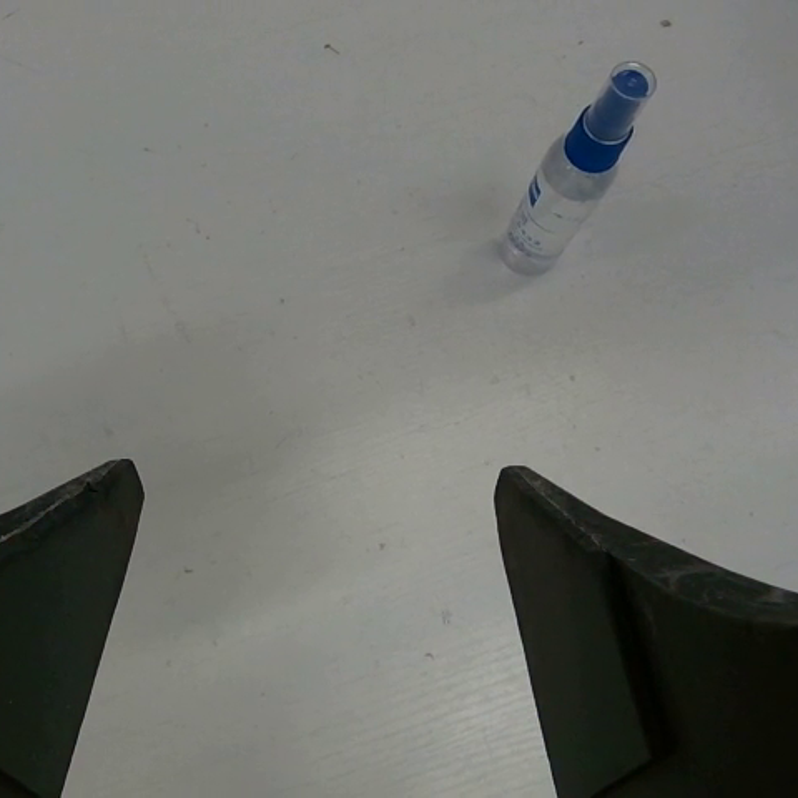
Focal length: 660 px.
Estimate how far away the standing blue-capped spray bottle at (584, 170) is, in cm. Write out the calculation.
Actual span: about 3.0 cm
Edges: (550, 148), (609, 187)
Span in pixels = sqrt((609 - 550)^2 + (187 - 148)^2) = 71 px
Distance = focal length * actual span / span in pixels = 660 * 3.0 / 71 = 27.9 cm
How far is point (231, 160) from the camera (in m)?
0.370
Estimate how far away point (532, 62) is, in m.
0.388
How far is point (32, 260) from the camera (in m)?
0.355
